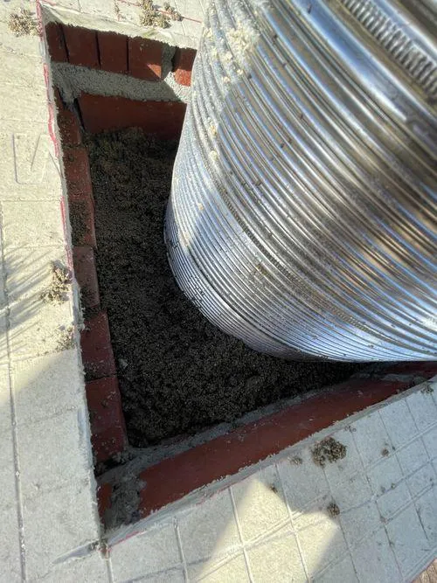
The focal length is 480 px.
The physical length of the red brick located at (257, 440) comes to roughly 51.0 cm.
